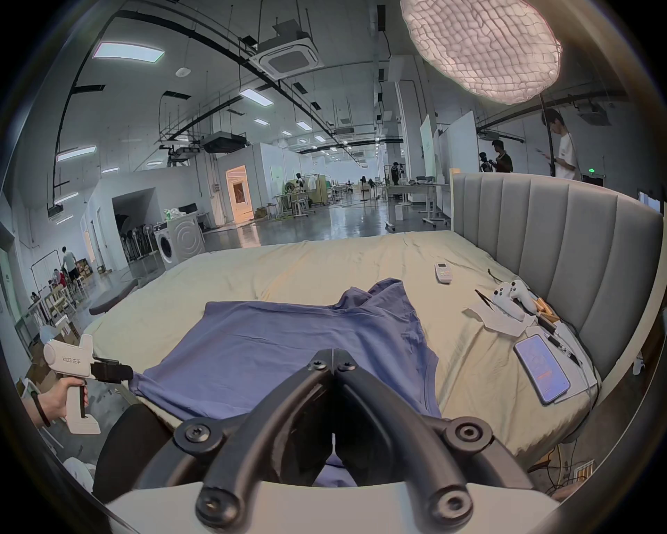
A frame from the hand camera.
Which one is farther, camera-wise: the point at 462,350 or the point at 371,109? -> the point at 371,109
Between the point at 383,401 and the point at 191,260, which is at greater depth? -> the point at 191,260
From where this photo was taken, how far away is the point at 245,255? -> 1.2 meters
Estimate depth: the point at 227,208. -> 6.9 meters
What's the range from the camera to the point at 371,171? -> 6.5 meters
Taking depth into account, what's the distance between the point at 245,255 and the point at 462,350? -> 1.2 meters
